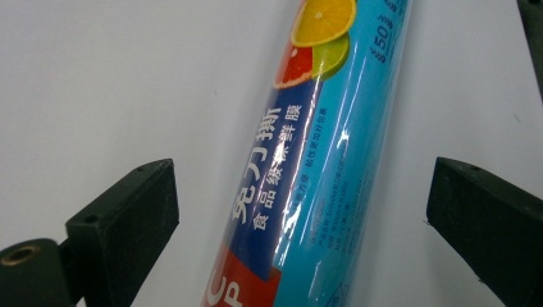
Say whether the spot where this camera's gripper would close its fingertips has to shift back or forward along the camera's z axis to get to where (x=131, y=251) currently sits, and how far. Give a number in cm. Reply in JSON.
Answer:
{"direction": "back", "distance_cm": 4.5}

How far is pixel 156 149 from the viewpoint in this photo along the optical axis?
18.4 cm

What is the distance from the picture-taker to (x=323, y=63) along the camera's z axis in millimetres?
112

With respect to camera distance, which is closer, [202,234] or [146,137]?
[202,234]

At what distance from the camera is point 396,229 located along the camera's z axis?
14.0 centimetres

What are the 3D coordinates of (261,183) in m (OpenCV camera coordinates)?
(-0.003, 0.012, 0.105)

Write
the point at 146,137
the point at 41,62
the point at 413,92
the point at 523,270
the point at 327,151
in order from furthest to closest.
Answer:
1. the point at 41,62
2. the point at 146,137
3. the point at 413,92
4. the point at 327,151
5. the point at 523,270

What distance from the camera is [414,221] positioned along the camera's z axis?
0.139 meters

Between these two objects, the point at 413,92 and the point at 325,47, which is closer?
the point at 325,47

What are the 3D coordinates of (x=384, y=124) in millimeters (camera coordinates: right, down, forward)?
(48, -12, 116)

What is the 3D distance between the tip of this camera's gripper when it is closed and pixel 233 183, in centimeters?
6.3

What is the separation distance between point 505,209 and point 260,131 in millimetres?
84

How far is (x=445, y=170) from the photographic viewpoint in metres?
0.086

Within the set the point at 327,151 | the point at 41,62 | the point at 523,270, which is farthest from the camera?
the point at 41,62

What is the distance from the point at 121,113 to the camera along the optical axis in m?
0.199

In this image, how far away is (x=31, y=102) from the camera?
22.3 centimetres

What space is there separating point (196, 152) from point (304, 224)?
4.04 inches

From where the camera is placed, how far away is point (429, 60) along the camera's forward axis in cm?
16.2

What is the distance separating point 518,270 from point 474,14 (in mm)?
162

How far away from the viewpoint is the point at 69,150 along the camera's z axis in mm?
200

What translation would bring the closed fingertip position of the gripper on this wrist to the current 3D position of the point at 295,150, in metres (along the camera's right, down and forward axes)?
(-0.001, -0.008, -0.008)

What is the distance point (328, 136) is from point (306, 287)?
53 millimetres

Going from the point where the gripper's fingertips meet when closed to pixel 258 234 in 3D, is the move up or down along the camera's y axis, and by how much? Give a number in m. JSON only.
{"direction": "down", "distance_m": 0.023}

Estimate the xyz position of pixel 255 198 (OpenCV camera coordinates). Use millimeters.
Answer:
(-6, 17, 105)

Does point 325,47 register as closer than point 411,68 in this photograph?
Yes

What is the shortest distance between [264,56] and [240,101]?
36 mm

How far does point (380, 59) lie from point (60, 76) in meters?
0.245
